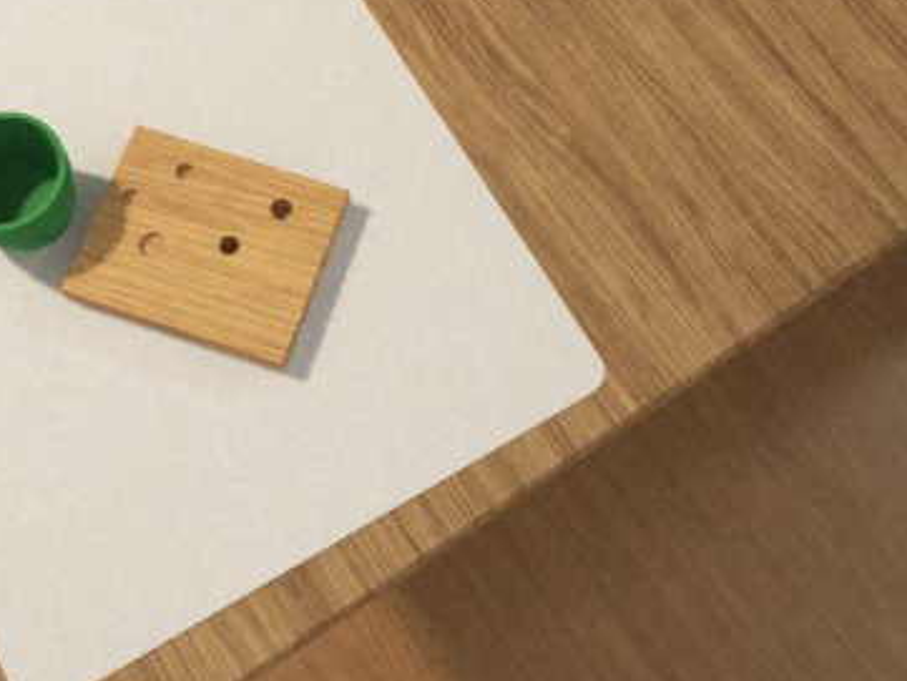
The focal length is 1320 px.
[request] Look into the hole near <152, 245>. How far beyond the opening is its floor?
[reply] 0.003m
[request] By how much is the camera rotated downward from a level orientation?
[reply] 73 deg
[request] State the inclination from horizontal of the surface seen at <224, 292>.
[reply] 0 deg
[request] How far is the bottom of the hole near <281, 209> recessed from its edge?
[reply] 0.009m
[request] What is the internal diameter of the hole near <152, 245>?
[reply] 0.015m
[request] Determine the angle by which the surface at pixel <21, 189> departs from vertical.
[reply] 90 deg
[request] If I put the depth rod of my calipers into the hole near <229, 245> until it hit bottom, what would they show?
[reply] 0.012m
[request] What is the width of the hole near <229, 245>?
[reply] 0.011m
